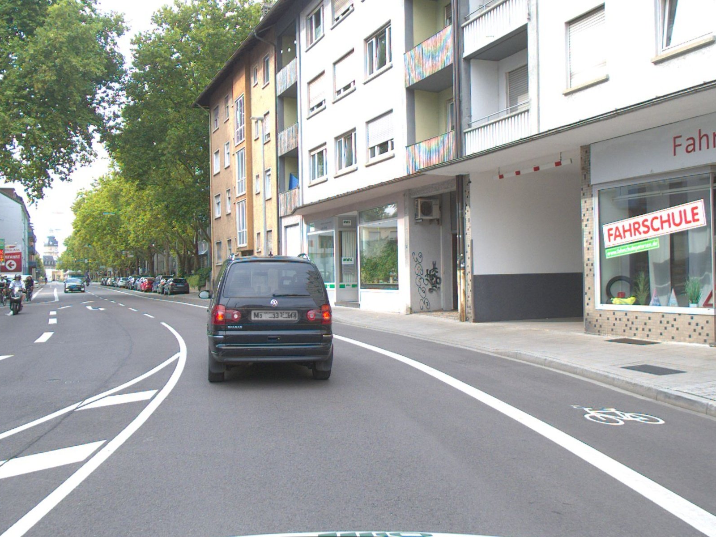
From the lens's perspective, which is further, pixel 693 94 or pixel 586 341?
pixel 586 341

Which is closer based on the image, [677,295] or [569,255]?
[677,295]

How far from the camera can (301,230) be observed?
32.2 metres

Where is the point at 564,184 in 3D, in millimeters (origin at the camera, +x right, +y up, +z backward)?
(5804, 2254, -20500)

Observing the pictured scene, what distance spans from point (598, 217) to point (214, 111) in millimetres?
37489

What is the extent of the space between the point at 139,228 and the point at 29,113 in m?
29.0

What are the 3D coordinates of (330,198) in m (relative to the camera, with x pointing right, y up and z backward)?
(-1.09, 2.70, -28.96)

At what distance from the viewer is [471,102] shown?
19606mm

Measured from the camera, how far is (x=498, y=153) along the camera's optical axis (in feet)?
52.5

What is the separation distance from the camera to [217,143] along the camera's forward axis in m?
47.2

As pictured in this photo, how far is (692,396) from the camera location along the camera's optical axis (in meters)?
8.61

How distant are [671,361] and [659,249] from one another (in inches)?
160

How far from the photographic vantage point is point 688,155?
12777 mm

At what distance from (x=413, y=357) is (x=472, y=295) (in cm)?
661

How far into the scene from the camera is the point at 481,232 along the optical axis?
19.4 metres

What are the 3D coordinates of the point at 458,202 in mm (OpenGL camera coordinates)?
(2710, 1699, -19632)

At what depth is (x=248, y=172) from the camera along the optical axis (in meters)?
39.4

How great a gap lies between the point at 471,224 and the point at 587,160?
4.54 meters

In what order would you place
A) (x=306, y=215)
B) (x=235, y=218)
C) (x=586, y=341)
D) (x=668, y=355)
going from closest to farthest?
(x=668, y=355) < (x=586, y=341) < (x=306, y=215) < (x=235, y=218)

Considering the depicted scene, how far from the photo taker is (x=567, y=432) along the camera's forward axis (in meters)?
7.10

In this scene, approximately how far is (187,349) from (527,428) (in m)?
9.16

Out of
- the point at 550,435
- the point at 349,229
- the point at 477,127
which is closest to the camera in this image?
the point at 550,435

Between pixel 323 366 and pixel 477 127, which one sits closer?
pixel 323 366
